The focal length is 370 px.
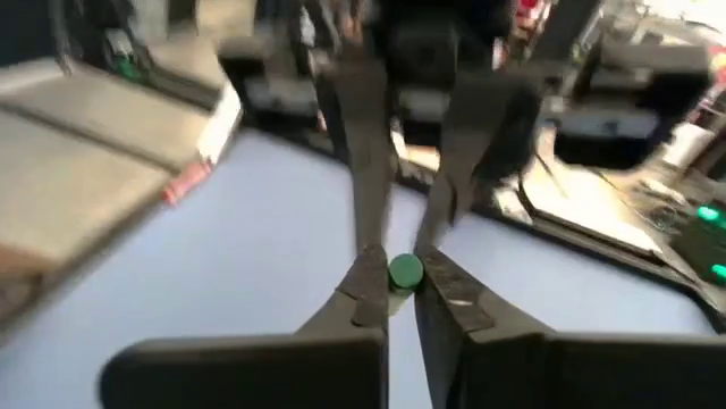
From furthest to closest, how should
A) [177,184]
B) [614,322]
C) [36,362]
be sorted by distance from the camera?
[614,322]
[177,184]
[36,362]

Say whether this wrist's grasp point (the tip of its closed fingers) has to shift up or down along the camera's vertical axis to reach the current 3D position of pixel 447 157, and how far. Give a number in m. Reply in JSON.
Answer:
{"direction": "up", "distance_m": 0.035}

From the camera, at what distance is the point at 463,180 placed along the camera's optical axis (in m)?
0.136

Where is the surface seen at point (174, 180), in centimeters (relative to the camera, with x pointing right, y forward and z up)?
(-21.7, 42.6, 2.5)

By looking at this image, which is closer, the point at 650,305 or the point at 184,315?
the point at 184,315

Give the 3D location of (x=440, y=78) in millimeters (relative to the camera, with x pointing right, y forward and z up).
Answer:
(33, 151, 50)

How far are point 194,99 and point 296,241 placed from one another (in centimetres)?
33.3

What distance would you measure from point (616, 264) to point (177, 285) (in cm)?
61.3

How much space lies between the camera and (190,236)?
36.2 cm

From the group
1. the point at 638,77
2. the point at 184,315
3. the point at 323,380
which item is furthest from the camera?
the point at 184,315

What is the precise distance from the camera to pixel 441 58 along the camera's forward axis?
147mm

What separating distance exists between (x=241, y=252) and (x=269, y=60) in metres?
0.251

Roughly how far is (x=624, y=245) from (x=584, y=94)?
60.6 centimetres

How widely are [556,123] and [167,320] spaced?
0.293m

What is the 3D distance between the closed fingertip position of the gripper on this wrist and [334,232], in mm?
332

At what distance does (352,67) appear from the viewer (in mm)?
146

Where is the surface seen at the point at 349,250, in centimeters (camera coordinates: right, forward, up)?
(-1.3, 41.9, -5.6)

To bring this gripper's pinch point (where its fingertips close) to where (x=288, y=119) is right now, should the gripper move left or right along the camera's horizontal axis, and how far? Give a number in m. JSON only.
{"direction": "left", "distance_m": 0.047}

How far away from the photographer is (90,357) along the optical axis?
0.245 m

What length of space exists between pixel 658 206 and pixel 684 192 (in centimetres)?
36.6

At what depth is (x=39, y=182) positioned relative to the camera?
361 millimetres

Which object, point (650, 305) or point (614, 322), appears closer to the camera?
point (614, 322)

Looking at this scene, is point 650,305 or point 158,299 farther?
point 650,305

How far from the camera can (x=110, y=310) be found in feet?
0.904

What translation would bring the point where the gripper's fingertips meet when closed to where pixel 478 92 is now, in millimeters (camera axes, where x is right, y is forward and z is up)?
(31, 21, 57)

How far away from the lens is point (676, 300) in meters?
0.543

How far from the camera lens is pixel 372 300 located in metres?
0.070
